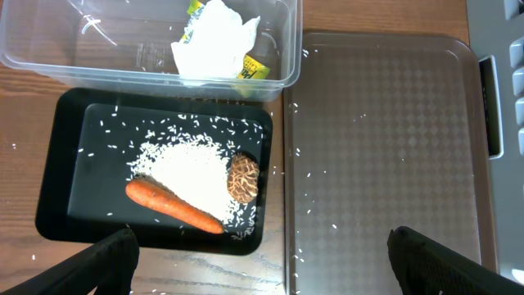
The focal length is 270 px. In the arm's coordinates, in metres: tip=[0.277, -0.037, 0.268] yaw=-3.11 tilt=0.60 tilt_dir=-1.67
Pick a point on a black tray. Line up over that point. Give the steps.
Black tray: at (83, 192)
Where the gripper would land: (245, 199)
Error right in the picture ≈ -0.217 m
Error up in the picture ≈ 0.007 m
Picture right, in the arm's axes = (cos(yaw), sin(yaw)) = (cos(-3.11), sin(-3.11)) = (-1.000, -0.032)
Picture up, in the arm's axes = (-sin(yaw), cos(yaw)) = (0.032, -1.000)
Move = error right × picture right + error up × picture up = -0.217 × (-1.000, -0.032) + 0.007 × (0.032, -1.000) = (0.217, 0.000) m
Goal = tip + move = (0.277, -0.037) + (0.217, 0.000) = (0.494, -0.037) m
Distance to move = √(0.217² + 0.000²) = 0.217 m
Lined up already (within 0.02 m)? 0.217 ≥ 0.02, so no
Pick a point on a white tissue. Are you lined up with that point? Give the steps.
White tissue: at (208, 57)
Where the gripper would land: (245, 199)
Error right in the picture ≈ -0.051 m
Error up in the picture ≈ 0.182 m
Picture right, in the arm's axes = (cos(yaw), sin(yaw)) = (cos(-3.11), sin(-3.11)) = (-1.000, -0.032)
Picture up, in the arm's axes = (-sin(yaw), cos(yaw)) = (0.032, -1.000)
Move = error right × picture right + error up × picture up = -0.051 × (-1.000, -0.032) + 0.182 × (0.032, -1.000) = (0.057, -0.180) m
Goal = tip + move = (0.277, -0.037) + (0.057, -0.180) = (0.334, -0.217) m
Distance to move = √(0.057² + (-0.180)²) = 0.189 m
Lined up (within 0.02 m)? 0.189 ≥ 0.02, so no
